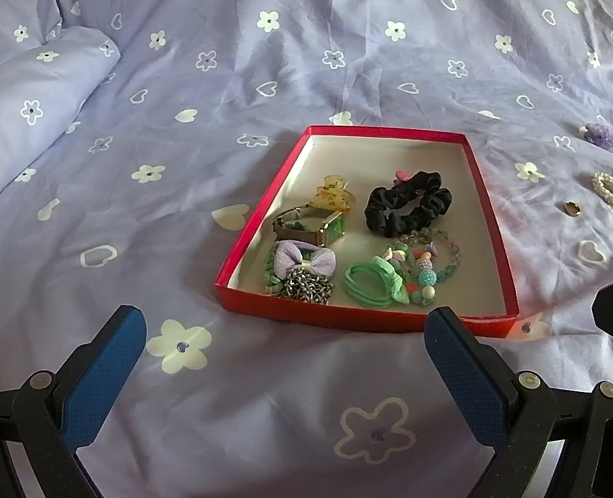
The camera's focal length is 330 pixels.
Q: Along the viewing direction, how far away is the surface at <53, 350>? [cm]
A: I'd estimate 19.4 cm.
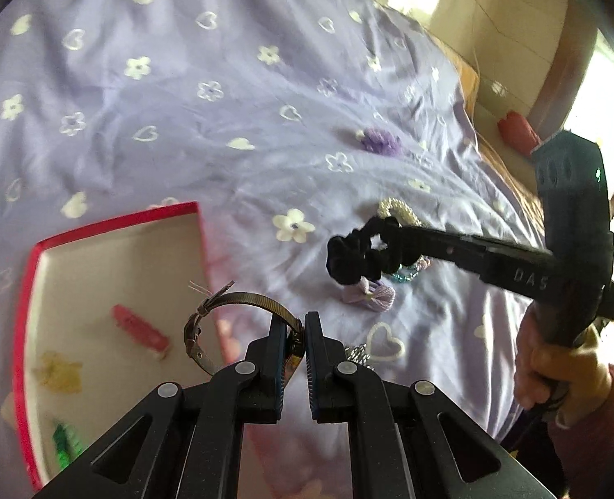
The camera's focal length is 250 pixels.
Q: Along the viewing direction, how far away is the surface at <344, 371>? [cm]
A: I'd estimate 7.6 cm.
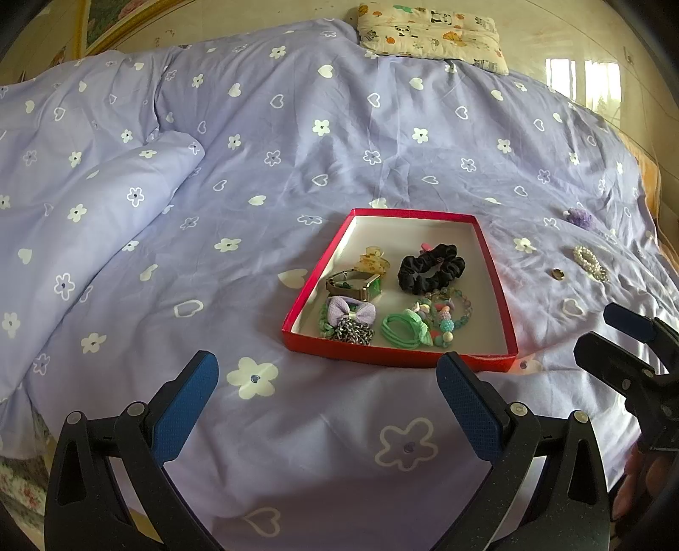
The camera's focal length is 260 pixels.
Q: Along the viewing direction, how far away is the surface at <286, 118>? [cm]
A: I'd estimate 54.5 cm.
